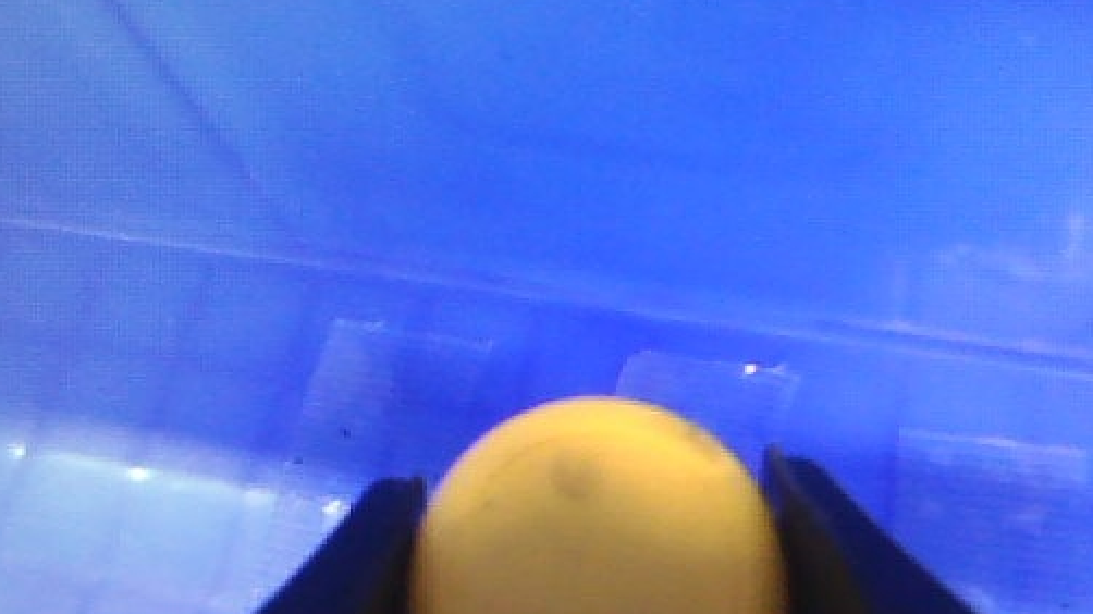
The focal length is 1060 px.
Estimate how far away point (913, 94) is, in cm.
11.3
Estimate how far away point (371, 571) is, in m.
0.09
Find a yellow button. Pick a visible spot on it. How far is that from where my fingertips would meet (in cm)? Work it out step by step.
Where the fingertips would meet: at (595, 551), depth ≈ 11.7 cm
Yellow button: at (597, 569), depth ≈ 9.5 cm
Ahead = object depth - fingertip depth = 9.5 - 11.7 = -2.2 cm
Right of the fingertips ≈ 0.0 cm
Down from the fingertips ≈ -0.5 cm
Total distance = √(ahead² + right² + down²) = √((-2.2)² + 0.0² + (-0.5)²) = 2.3 cm
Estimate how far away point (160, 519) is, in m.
0.18
